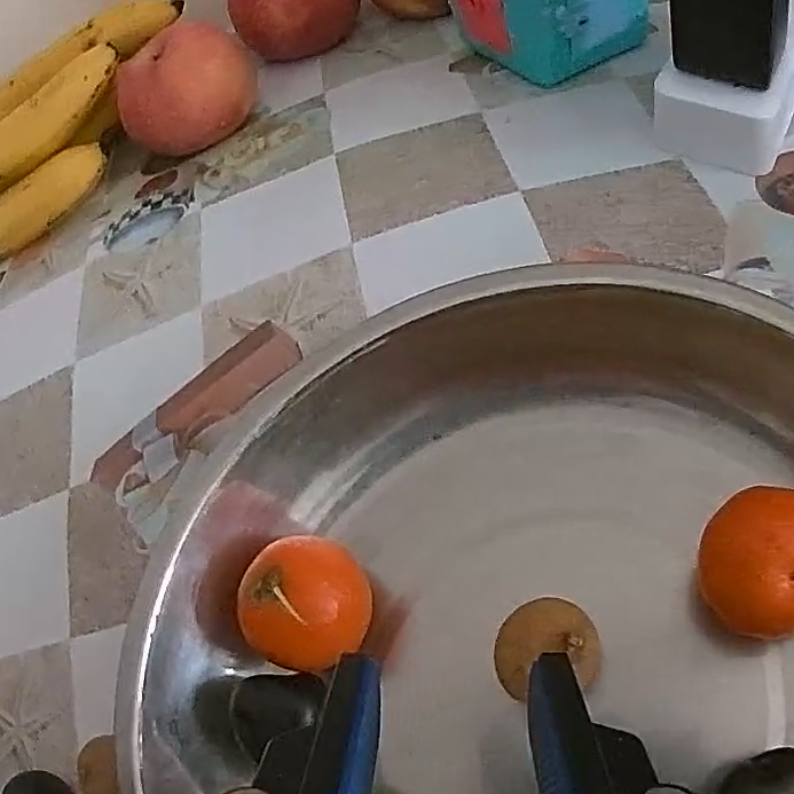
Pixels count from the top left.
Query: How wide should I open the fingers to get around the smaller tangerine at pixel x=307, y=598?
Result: I'd say 3.6 cm.
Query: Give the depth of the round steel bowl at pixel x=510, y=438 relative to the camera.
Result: I'd estimate 20.7 cm.
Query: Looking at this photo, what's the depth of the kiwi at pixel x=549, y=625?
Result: Its depth is about 16.2 cm.
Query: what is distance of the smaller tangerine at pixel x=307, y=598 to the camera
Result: 17.3 cm, roughly.
